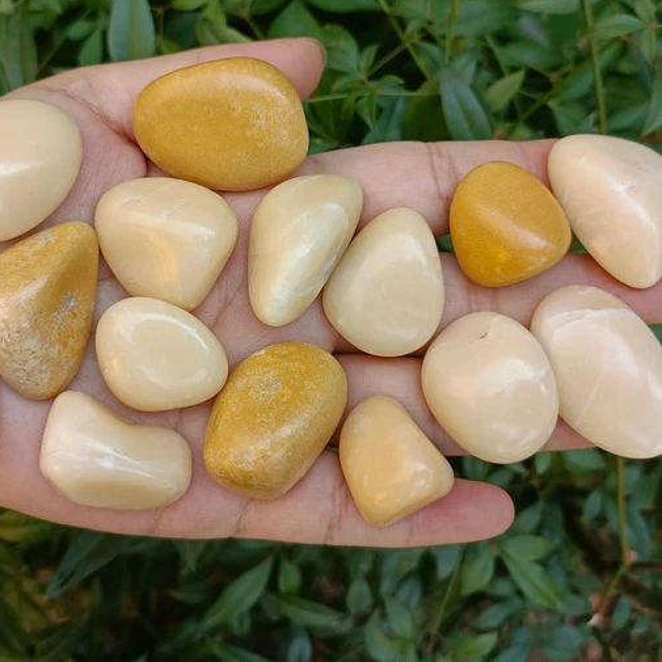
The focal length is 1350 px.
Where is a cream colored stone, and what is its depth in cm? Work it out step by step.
Pixel: (112, 458)
Edges: (43, 433), (189, 484)
Size in the image = √((189 - 43)² + (484 - 433)²) = 155 px
True size ≈ 3.2 cm
Distance from the camera = focal length · true size / size in the image = 1350 · 3.2 / 155 = 27.9 cm
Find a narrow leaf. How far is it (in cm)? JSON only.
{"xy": [130, 20], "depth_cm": 31.2}
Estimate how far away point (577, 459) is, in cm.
32.2
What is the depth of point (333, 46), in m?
0.32
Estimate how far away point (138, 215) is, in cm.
29.3
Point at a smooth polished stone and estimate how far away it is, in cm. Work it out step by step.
Pixel: (37, 308)
Edges: (13, 388), (63, 223)
Size in the image = √((63 - 13)² + (388 - 223)²) = 172 px
True size ≈ 3.6 cm
Distance from the camera = focal length · true size / size in the image = 1350 · 3.6 / 172 = 28.3 cm
